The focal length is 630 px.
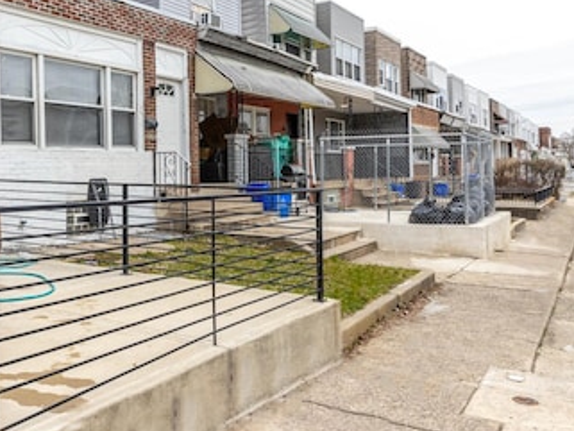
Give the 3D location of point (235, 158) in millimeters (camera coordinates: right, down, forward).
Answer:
(-1169, -1286, 13753)

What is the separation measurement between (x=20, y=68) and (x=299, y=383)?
6.35m

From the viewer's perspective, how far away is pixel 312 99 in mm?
14764

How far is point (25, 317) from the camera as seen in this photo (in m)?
4.65

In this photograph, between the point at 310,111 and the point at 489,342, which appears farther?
the point at 310,111

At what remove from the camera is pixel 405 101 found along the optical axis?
2316cm

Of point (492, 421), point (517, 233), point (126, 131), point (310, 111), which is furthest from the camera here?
point (310, 111)

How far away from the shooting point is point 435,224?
1157cm

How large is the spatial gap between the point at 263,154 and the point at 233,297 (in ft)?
29.6

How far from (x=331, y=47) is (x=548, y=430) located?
1977cm

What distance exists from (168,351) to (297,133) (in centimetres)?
1536

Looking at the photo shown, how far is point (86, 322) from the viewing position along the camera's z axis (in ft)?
15.0

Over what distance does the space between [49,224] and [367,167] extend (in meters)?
9.09

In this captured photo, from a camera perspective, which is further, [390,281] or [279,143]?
[279,143]

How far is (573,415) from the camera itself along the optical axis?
4.44 meters

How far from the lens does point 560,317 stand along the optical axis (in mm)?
7337

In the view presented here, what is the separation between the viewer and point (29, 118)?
8.72 m

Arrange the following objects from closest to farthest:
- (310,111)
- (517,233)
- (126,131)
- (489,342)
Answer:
(489,342) → (126,131) → (517,233) → (310,111)

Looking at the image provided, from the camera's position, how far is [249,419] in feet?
13.5

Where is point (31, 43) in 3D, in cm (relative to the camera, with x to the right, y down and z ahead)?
(-370, -248, 853)

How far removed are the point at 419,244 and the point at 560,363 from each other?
5706mm

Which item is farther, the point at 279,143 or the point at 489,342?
the point at 279,143

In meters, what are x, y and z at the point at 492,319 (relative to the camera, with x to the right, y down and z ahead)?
(2.14, 1.07, 7.01)
